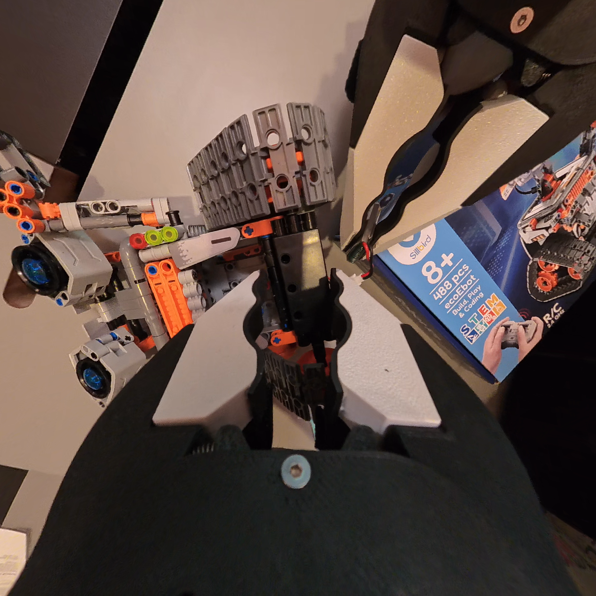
In camera coordinates, the surface at [346, 184] has a depth of 13.7 cm.
The distance from the surface at [469, 61] to the surface at [62, 455] is 41.1 cm.
Between the surface at [593, 26] and the surface at [540, 75], the distance is 1.4 cm.
The distance between the camera and the surface at [469, 61] comes out to 9.9 cm.
Relative to the camera, the surface at [68, 222] sits at a depth of 14.2 cm.
As the crow flies, the surface at [68, 222] to the surface at [346, 184] is 15.8 cm.
The surface at [540, 75] has a depth from the camera of 9.0 cm.
